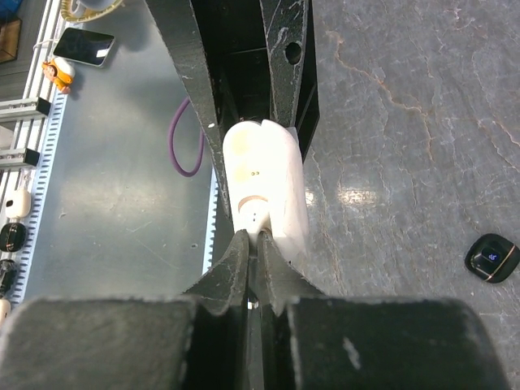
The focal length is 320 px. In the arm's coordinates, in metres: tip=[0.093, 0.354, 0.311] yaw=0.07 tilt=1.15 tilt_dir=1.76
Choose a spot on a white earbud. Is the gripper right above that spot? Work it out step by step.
White earbud: pixel (258, 218)
Going straight down, the gripper lands at: (315, 268)
Offset right in the picture ~ 0.004 m
Offset up in the picture ~ 0.009 m
Picture right, in the arm's axes = (cos(yaw), sin(yaw)) = (cos(0.07), sin(0.07)) = (0.998, 0.070)
Picture up, in the arm's axes = (-sin(yaw), cos(yaw)) = (-0.070, 0.998)
Move = offset right * picture right + offset up * picture up = 0.004 * (0.998, 0.070) + 0.009 * (-0.070, 0.998) = (0.003, 0.009) m
Target = tip + move = (0.093, 0.354) + (0.003, 0.009) = (0.096, 0.363) m
Distance to move = sqrt(0.003**2 + 0.009**2) = 0.009 m
Lined up (within 0.02 m)? 0.009 < 0.02, so yes
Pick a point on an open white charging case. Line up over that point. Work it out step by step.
Open white charging case: pixel (264, 179)
Going straight down, the gripper lands at: (315, 268)
Offset right in the picture ~ 0.008 m, after correcting for the viewing angle (in raw pixels, the point is left of the landing spot)
Offset up in the picture ~ 0.026 m
Picture right, in the arm's axes = (cos(yaw), sin(yaw)) = (cos(0.07), sin(0.07)) = (0.998, 0.070)
Picture up, in the arm's axes = (-sin(yaw), cos(yaw)) = (-0.070, 0.998)
Move = offset right * picture right + offset up * picture up = 0.008 * (0.998, 0.070) + 0.026 * (-0.070, 0.998) = (0.006, 0.027) m
Target = tip + move = (0.093, 0.354) + (0.006, 0.027) = (0.099, 0.381) m
Distance to move = sqrt(0.006**2 + 0.027**2) = 0.028 m
Lined up already (within 0.02 m)? 0.028 >= 0.02, so no
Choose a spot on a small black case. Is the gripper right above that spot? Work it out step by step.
Small black case: pixel (491, 257)
Going straight down, the gripper lands at: (315, 268)
Offset right in the picture ~ 0.199 m
Offset up in the picture ~ 0.007 m
Picture right, in the arm's axes = (cos(yaw), sin(yaw)) = (cos(0.07), sin(0.07)) = (0.998, 0.070)
Picture up, in the arm's axes = (-sin(yaw), cos(yaw)) = (-0.070, 0.998)
Move = offset right * picture right + offset up * picture up = 0.199 * (0.998, 0.070) + 0.007 * (-0.070, 0.998) = (0.198, 0.021) m
Target = tip + move = (0.093, 0.354) + (0.198, 0.021) = (0.291, 0.375) m
Distance to move = sqrt(0.198**2 + 0.021**2) = 0.199 m
Lined up (within 0.02 m)? 0.199 >= 0.02, so no
